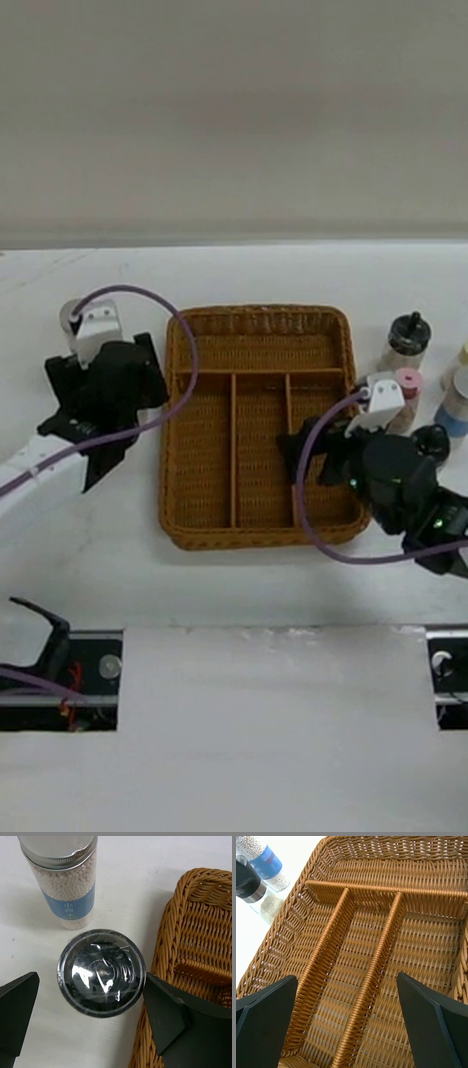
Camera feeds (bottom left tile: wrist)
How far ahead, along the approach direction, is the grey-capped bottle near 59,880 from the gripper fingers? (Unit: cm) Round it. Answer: About 6cm.
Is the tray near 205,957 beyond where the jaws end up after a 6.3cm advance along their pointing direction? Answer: Yes.
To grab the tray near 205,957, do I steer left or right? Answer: Right.
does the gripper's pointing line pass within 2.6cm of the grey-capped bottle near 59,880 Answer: No.
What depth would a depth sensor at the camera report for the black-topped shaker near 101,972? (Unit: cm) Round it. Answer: About 13cm.
